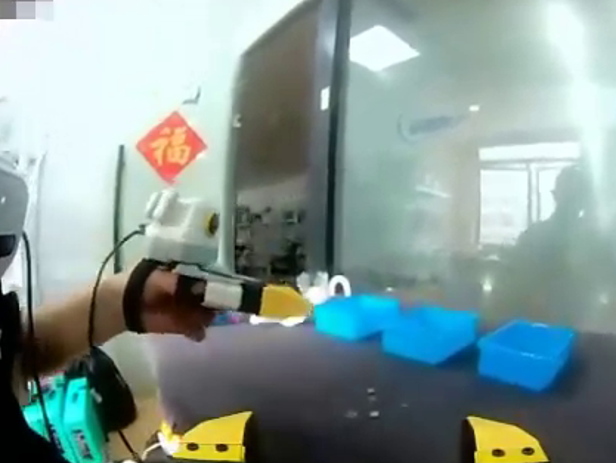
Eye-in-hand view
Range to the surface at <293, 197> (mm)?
1488
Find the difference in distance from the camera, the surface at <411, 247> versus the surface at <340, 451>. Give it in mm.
649
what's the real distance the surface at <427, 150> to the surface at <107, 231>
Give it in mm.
1688
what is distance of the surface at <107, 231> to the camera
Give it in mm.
1555
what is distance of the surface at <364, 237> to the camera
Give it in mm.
1048
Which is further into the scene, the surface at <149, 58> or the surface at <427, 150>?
surface at <149, 58>
